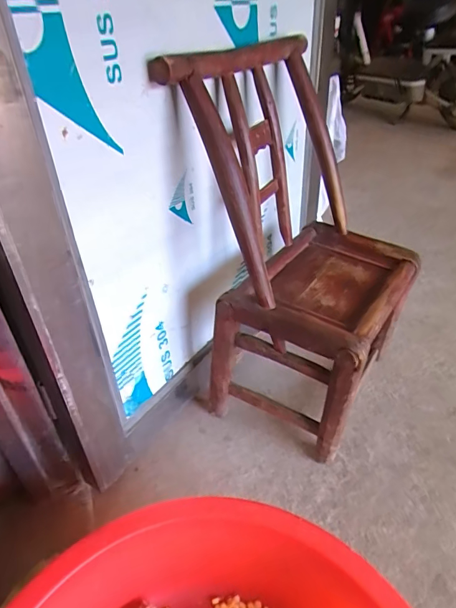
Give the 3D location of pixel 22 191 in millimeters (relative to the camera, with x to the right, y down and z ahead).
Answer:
(-211, -116, 421)

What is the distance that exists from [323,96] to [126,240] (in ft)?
2.387

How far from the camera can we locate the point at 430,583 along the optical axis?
60.1cm

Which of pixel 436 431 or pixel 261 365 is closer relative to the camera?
pixel 436 431

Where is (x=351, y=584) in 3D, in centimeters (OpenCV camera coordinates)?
(15.3, 34.9, 50.8)

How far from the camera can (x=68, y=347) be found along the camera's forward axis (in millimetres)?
564

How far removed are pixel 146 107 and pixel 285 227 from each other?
362 millimetres

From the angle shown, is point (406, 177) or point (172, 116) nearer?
point (172, 116)

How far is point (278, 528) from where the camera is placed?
1.769 ft

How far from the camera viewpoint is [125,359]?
2.201 ft

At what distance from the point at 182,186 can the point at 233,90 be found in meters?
0.170

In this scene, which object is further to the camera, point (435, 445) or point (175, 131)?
point (435, 445)

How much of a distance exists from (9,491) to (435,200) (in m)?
1.685

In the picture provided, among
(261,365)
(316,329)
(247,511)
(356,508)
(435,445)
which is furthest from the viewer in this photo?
(261,365)

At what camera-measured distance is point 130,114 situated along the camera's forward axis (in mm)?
512

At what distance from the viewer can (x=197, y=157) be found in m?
0.670

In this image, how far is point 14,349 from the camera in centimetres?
56.1

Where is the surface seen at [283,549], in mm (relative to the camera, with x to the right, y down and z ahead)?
(74, 324, 539)

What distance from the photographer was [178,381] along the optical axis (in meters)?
0.812

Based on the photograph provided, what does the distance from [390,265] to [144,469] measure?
0.617 meters

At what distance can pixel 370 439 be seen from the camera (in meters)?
0.793

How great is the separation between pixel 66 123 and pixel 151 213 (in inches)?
7.36

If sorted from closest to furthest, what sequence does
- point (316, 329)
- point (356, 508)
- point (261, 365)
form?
1. point (316, 329)
2. point (356, 508)
3. point (261, 365)
